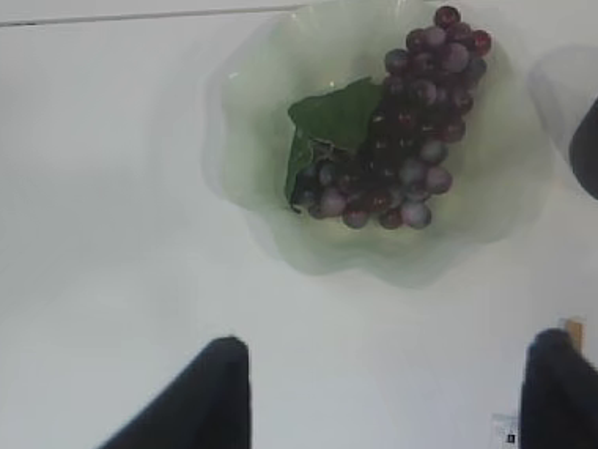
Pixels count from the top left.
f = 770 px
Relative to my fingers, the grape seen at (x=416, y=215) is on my right.
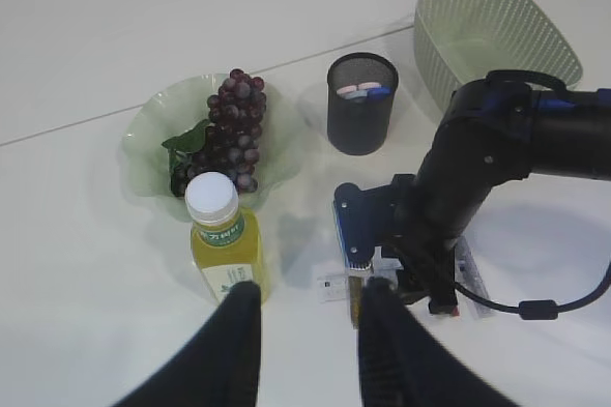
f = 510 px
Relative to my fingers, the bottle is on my left.
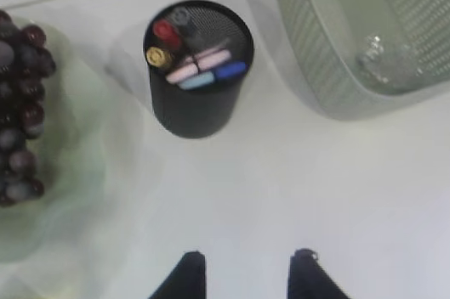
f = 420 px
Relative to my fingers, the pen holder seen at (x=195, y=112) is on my left.
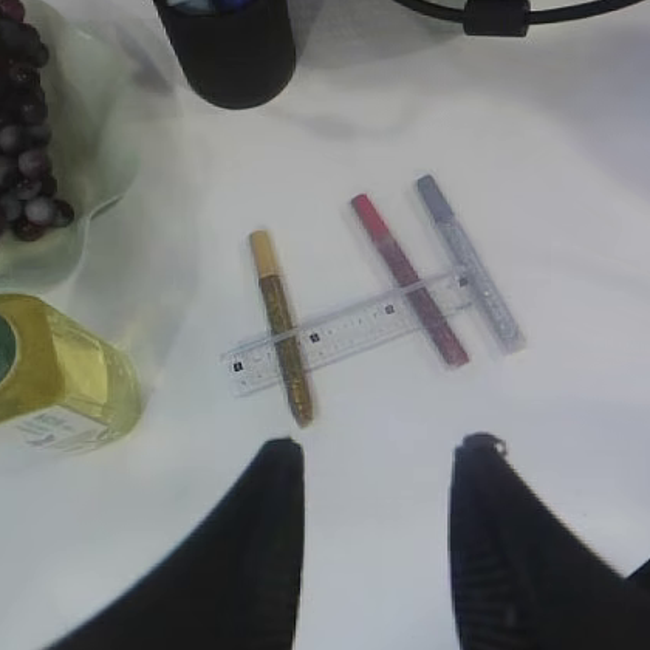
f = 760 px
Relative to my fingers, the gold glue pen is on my left.
